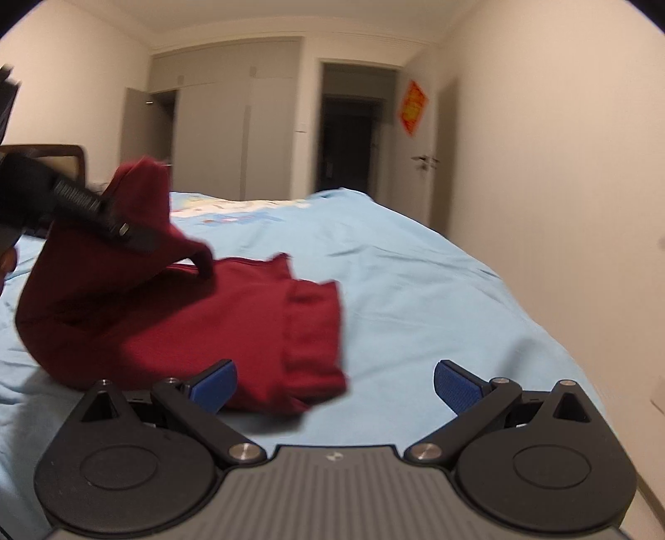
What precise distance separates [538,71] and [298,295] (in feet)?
6.283

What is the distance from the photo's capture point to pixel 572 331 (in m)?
1.172

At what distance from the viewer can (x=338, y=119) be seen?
13.413 feet

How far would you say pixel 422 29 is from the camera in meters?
2.376

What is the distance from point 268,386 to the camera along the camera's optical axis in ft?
0.645

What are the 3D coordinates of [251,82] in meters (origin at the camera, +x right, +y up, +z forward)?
(-0.858, 2.015, 2.577)

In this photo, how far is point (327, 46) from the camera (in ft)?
8.190

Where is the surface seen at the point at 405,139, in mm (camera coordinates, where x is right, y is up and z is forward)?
(626, 1271, 2528)

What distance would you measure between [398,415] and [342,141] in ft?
15.017

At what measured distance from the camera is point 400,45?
250.7 cm

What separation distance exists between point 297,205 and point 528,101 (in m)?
1.516

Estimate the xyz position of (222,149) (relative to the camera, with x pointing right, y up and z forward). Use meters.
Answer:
(-1.142, 1.326, 2.771)

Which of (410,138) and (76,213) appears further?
(410,138)

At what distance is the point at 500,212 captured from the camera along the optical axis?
5.935 ft

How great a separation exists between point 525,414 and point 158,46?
4077mm

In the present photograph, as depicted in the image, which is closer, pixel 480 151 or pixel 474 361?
pixel 474 361

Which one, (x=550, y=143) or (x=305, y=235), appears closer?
(x=305, y=235)

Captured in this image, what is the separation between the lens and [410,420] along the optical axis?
6.77 inches

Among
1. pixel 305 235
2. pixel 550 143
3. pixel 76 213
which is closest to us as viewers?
pixel 76 213

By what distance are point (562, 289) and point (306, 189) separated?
243.4 centimetres

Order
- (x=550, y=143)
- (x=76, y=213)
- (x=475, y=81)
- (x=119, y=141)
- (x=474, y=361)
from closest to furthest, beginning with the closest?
1. (x=76, y=213)
2. (x=474, y=361)
3. (x=550, y=143)
4. (x=475, y=81)
5. (x=119, y=141)

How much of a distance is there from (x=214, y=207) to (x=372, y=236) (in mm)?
1022

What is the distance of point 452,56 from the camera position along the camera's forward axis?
7.155ft
